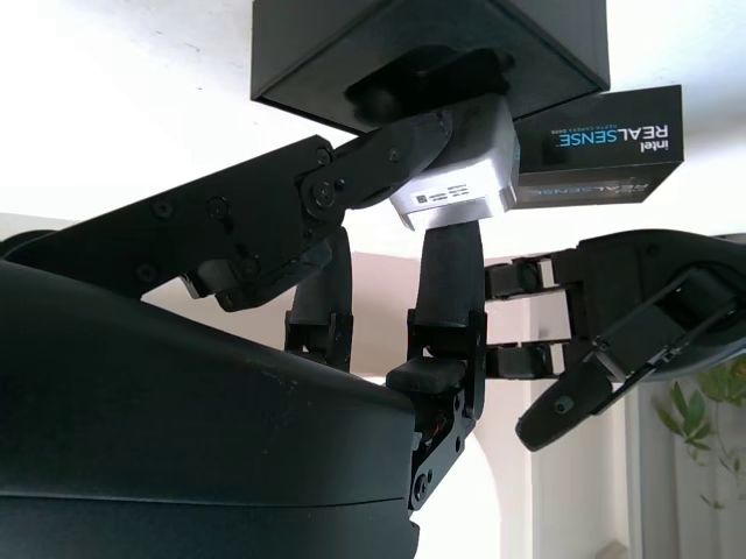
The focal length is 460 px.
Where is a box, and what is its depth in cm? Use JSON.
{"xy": [356, 66], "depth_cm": 14.0}
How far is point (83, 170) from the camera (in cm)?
37.4
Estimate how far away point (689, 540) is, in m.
2.007
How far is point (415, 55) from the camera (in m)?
0.135
